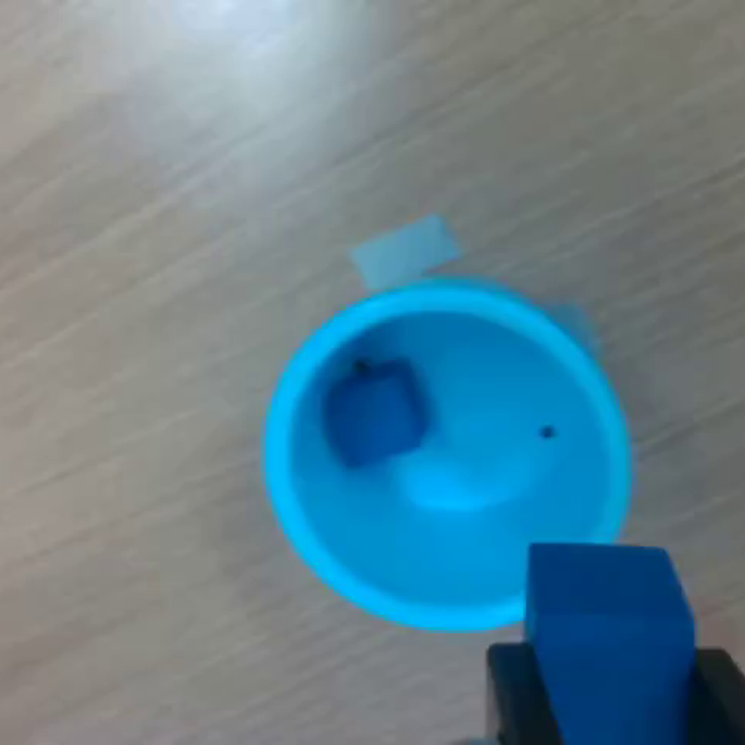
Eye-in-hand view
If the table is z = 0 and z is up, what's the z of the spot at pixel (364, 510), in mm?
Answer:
36 mm.
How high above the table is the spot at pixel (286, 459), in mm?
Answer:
71 mm.
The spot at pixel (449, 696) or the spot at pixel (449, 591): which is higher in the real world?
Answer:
The spot at pixel (449, 591).
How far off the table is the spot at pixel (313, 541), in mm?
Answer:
72 mm.
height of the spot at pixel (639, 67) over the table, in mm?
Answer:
0 mm.
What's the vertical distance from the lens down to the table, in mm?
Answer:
314 mm.
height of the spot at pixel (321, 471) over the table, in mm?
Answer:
48 mm.
